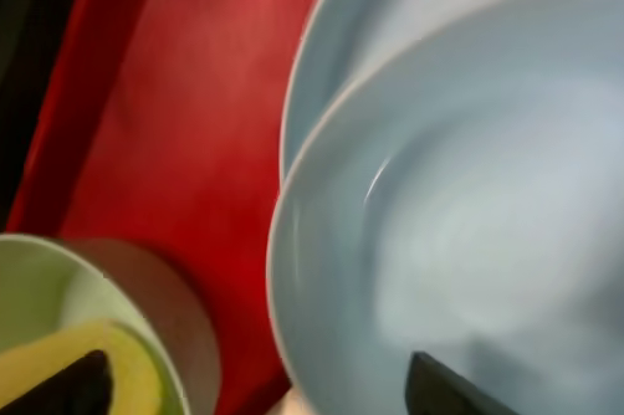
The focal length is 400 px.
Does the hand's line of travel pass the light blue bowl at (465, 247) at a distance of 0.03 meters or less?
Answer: Nope.
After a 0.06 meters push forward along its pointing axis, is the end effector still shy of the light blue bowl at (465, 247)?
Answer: Nope.
